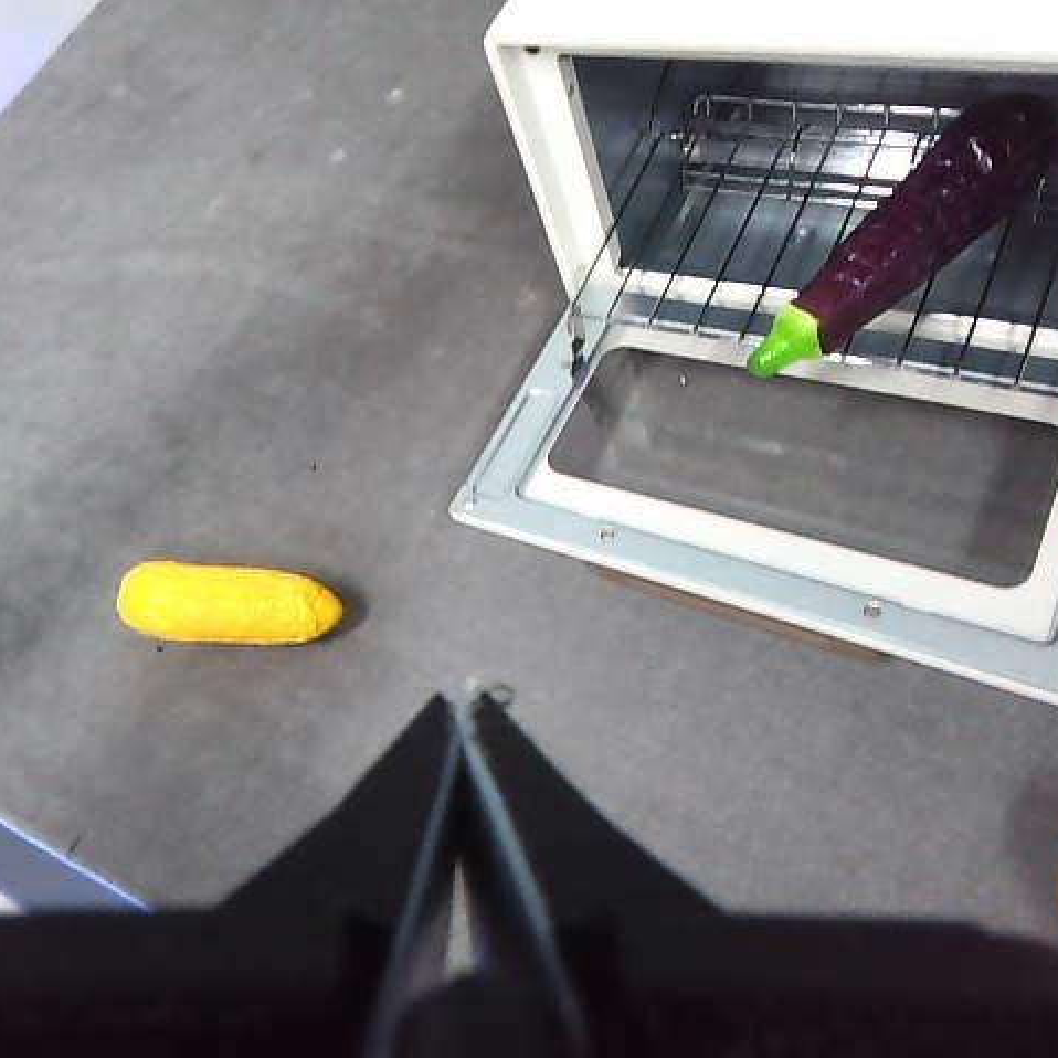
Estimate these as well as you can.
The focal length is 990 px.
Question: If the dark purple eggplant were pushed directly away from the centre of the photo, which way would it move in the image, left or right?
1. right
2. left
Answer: 1

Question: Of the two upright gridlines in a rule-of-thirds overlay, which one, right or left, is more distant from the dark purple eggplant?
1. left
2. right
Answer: 1

